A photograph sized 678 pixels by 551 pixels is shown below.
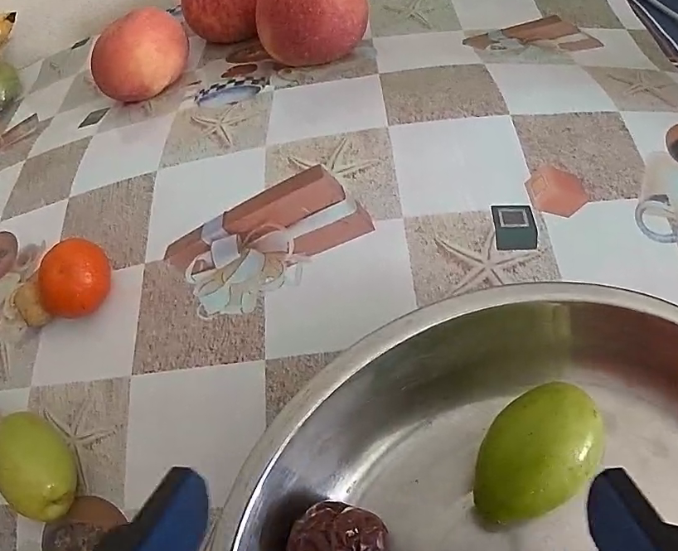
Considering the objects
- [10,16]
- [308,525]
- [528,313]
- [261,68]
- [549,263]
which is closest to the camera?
[308,525]

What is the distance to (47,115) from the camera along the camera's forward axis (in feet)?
1.198

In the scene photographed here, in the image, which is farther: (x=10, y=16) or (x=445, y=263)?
(x=10, y=16)

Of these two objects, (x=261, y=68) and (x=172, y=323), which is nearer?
(x=172, y=323)

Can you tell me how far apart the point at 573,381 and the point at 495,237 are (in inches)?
2.97

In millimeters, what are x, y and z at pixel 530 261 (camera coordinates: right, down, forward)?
(83, -7, 213)

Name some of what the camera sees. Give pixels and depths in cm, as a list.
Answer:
- desk [453,153]: 24.6 cm

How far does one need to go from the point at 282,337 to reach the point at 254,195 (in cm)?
8.0

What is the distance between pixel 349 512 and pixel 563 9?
37.8 centimetres

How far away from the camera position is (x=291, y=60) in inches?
12.24

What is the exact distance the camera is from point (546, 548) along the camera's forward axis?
0.149 meters

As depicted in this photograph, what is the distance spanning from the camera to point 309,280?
0.224m

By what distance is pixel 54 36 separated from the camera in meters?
0.425

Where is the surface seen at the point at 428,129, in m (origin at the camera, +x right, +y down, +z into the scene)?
(0.045, -0.077, 0.256)

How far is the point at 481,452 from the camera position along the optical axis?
0.506ft

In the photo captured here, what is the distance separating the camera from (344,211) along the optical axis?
0.783 ft

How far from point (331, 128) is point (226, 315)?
0.117 m

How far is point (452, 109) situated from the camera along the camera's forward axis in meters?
0.261
